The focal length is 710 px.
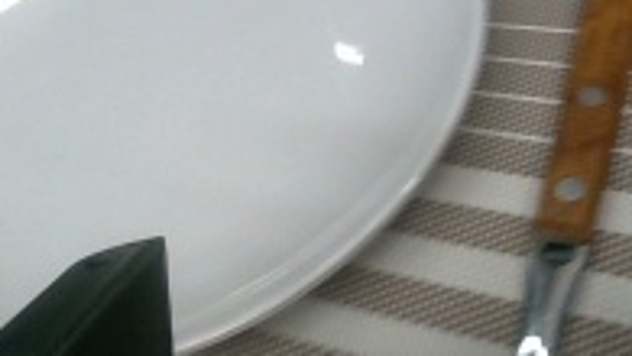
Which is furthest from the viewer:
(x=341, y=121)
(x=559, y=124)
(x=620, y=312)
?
(x=341, y=121)

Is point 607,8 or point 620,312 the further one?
point 607,8

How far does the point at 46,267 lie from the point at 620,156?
0.16m

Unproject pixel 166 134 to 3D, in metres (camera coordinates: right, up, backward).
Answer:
(-0.045, 0.013, -0.218)

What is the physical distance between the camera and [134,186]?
21.0 centimetres

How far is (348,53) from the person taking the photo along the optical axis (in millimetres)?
214

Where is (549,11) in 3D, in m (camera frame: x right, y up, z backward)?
(0.067, 0.048, -0.205)

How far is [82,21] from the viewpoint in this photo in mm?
257

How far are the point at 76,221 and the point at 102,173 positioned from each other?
0.02 meters

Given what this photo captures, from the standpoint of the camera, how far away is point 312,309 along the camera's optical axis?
0.17 m

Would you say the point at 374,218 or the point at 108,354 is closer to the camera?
the point at 108,354

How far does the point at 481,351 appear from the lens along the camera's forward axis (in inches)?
6.07

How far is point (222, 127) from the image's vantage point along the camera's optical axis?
21.3 centimetres

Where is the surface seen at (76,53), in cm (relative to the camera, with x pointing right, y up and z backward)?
(-8.1, 4.2, -24.9)

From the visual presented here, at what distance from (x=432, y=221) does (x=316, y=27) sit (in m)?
0.08

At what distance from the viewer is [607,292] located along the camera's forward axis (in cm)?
15.3

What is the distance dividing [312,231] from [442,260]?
1.32 inches

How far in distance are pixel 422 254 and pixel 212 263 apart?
55 millimetres

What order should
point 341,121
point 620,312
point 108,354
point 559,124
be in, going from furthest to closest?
point 341,121
point 559,124
point 620,312
point 108,354

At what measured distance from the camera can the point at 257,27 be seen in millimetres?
232

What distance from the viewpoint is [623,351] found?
0.14 m

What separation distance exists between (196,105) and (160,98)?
0.045ft

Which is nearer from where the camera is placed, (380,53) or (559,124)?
(559,124)
